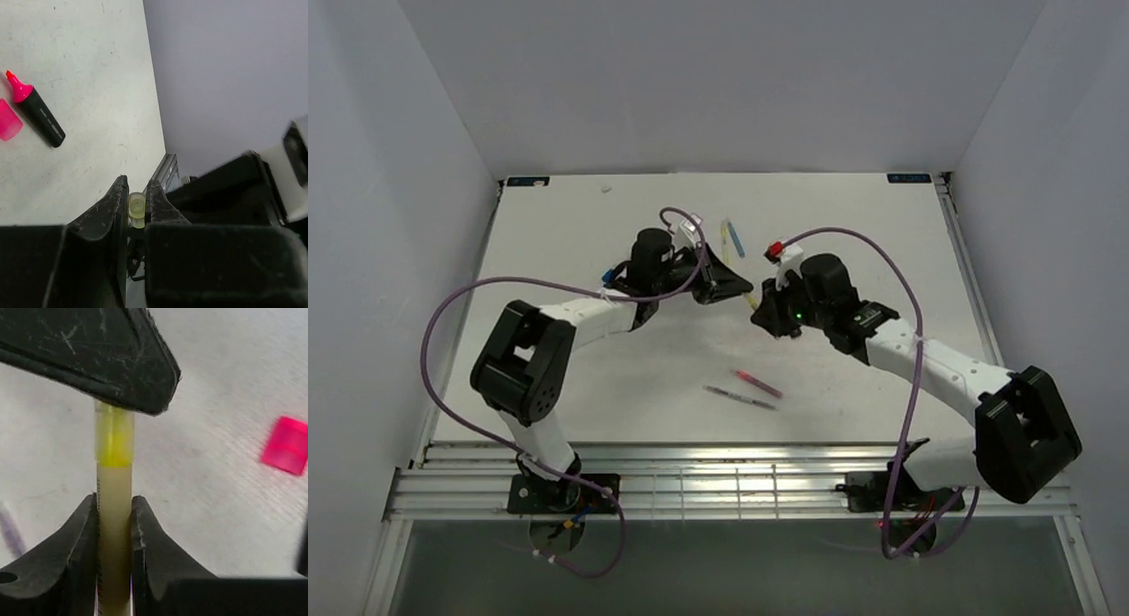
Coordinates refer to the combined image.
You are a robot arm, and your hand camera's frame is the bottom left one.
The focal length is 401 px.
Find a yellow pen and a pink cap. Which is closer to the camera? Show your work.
Yellow pen: at (113, 558), depth ≈ 12.5 cm
Pink cap: at (290, 445), depth ≈ 24.0 cm
Comparison: 12.5 < 24.0
Answer: yellow pen
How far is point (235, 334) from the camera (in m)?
0.266
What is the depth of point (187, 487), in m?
0.266
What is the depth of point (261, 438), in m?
0.257
